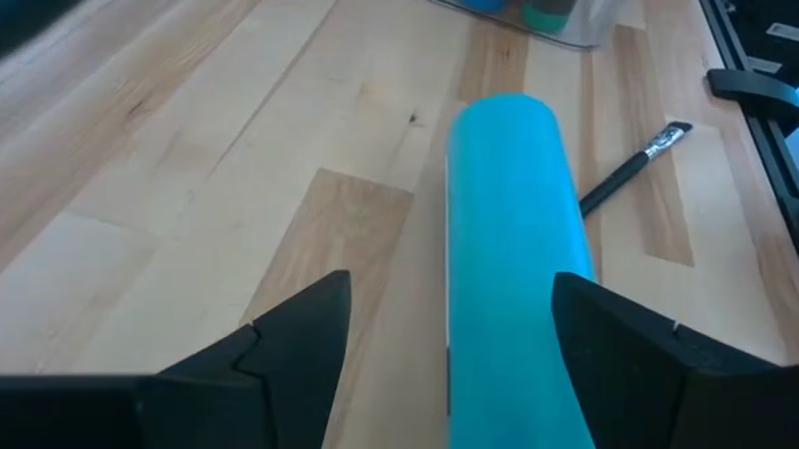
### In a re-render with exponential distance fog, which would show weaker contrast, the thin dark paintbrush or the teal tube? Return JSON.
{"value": "the thin dark paintbrush"}

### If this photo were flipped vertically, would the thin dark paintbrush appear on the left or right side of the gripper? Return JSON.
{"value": "right"}

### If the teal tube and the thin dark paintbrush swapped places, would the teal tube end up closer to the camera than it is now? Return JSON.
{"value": "no"}

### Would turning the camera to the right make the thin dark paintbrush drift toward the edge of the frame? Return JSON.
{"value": "no"}

